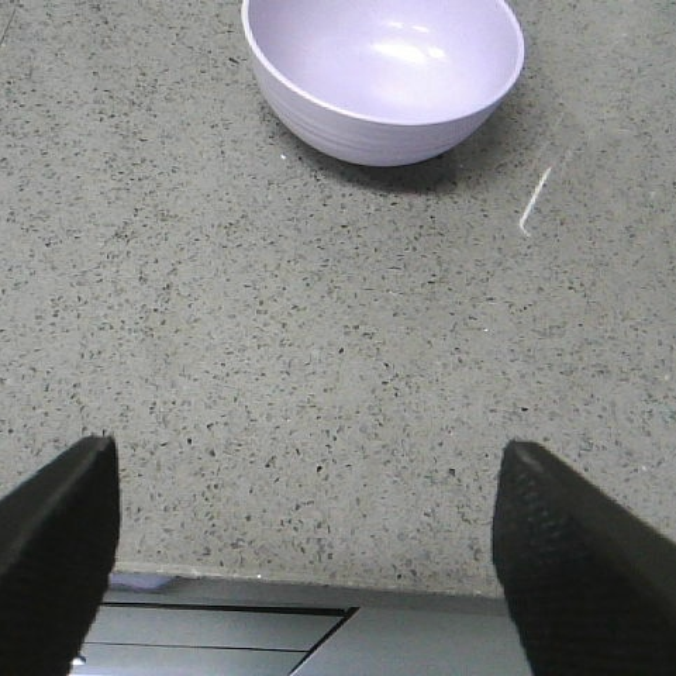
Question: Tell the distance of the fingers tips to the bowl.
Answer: 31.1 centimetres

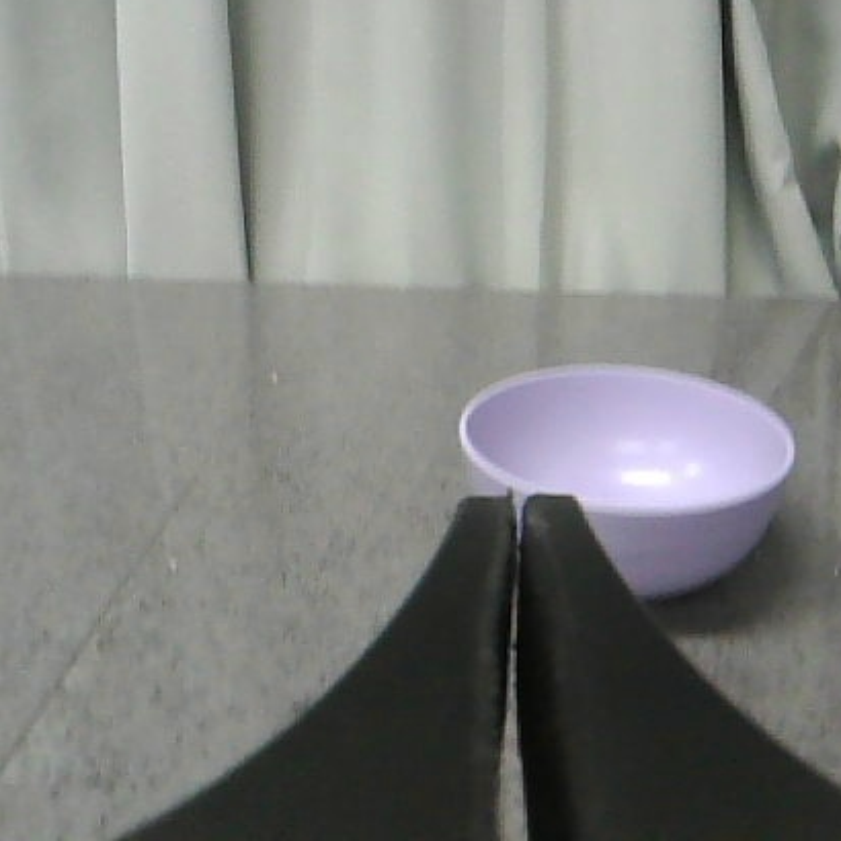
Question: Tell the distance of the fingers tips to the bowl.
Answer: 35.0 centimetres

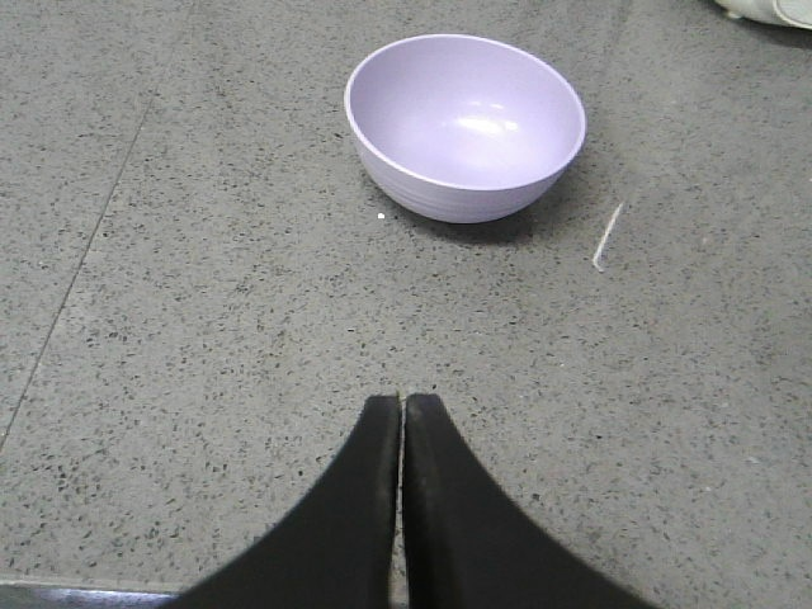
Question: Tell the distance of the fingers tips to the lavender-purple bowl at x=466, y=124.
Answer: 31.7 centimetres

